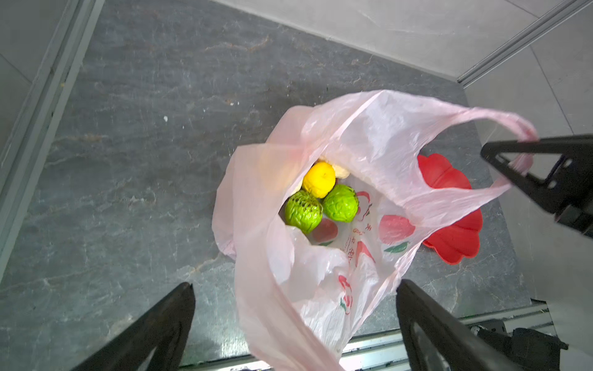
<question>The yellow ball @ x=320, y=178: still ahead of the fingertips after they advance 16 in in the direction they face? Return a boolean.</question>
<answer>False</answer>
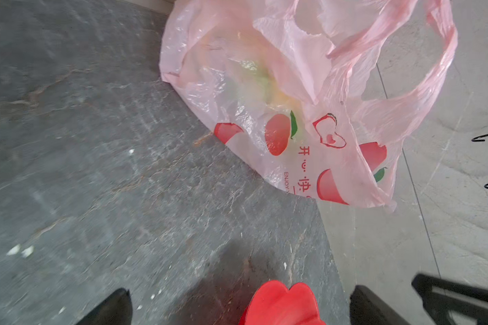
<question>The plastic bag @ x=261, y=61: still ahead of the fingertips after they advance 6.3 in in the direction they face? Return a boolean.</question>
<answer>True</answer>
